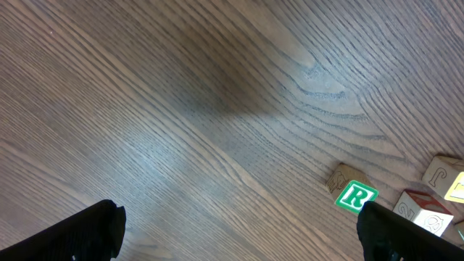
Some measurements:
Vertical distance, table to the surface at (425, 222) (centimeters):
3.0
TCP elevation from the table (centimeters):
14.3
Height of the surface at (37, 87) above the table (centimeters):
0.0
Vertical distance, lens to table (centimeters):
21.9
